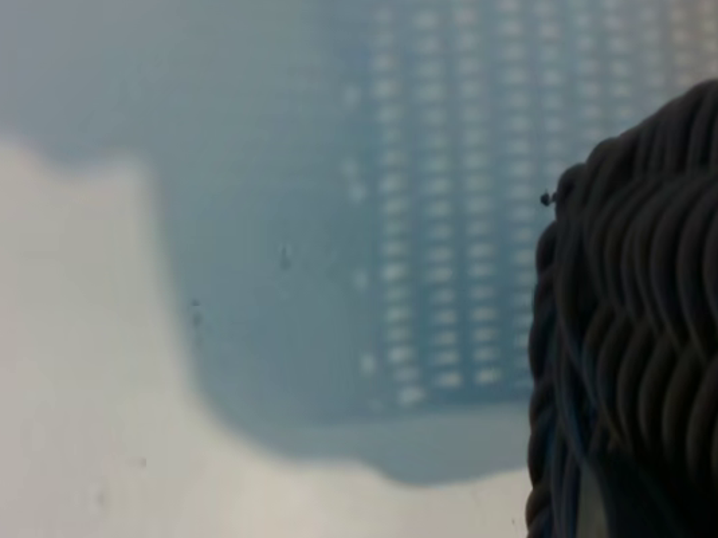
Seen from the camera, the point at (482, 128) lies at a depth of 20.3 centimeters.
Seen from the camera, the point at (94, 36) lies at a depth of 16.9 centimeters.
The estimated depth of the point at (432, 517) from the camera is 21.2 centimeters.
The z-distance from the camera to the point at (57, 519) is 17.8 centimeters.
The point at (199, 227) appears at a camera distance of 18.1 centimeters.
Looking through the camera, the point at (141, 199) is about 17.6 centimeters away.
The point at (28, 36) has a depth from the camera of 16.4 centimeters.
